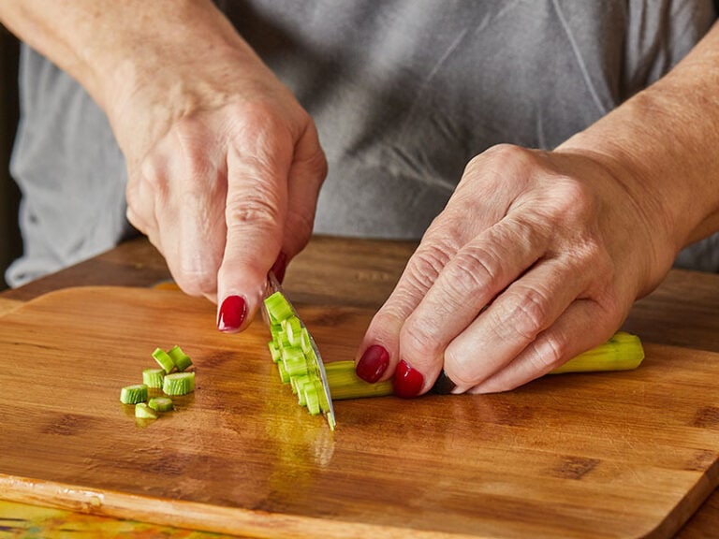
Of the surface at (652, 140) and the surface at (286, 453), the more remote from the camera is the surface at (652, 140).
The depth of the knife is 64 centimetres.
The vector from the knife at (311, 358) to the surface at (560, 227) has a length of 12 centimetres.
